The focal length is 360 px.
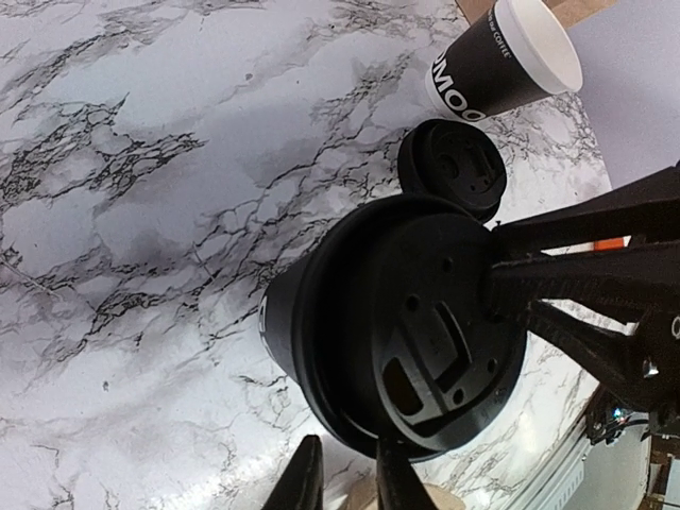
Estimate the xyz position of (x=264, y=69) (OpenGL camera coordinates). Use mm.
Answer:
(-54, 126, -209)

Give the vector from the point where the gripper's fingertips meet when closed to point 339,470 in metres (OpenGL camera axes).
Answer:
(-0.006, -0.081, -0.112)

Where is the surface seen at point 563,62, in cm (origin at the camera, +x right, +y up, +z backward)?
(15.3, 14.1, -19.4)

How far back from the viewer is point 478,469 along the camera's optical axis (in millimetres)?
262

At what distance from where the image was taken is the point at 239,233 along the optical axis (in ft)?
0.63

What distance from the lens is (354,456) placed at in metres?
0.21

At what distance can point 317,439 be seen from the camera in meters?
0.09

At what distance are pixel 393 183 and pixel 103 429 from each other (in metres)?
0.24

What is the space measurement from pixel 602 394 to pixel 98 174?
569 mm

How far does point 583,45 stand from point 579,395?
545mm

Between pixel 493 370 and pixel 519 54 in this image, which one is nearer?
pixel 493 370

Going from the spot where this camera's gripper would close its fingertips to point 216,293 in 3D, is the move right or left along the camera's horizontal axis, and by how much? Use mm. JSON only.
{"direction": "left", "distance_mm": 71}

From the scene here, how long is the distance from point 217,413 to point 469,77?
0.911 ft

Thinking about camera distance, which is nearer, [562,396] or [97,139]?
[97,139]

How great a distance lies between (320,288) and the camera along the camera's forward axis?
97 millimetres

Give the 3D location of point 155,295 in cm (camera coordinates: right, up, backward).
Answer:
(-9.9, -1.8, -16.9)

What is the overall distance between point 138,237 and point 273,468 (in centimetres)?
15.2

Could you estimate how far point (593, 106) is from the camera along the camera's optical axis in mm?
461

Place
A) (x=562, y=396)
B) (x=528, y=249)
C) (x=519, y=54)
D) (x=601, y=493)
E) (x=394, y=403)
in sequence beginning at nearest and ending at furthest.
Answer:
(x=394, y=403) < (x=528, y=249) < (x=519, y=54) < (x=562, y=396) < (x=601, y=493)

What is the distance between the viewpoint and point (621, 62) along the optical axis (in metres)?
0.40

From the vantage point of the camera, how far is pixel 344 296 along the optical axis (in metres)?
0.10

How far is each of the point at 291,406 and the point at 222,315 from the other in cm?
6.7

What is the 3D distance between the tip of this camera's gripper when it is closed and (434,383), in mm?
31

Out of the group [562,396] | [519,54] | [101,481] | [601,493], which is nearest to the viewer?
[101,481]

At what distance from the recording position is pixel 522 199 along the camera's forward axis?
320mm

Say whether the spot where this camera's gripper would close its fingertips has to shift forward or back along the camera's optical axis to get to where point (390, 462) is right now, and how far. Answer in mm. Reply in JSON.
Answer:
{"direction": "back", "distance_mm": 18}

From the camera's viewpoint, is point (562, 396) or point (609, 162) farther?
point (609, 162)
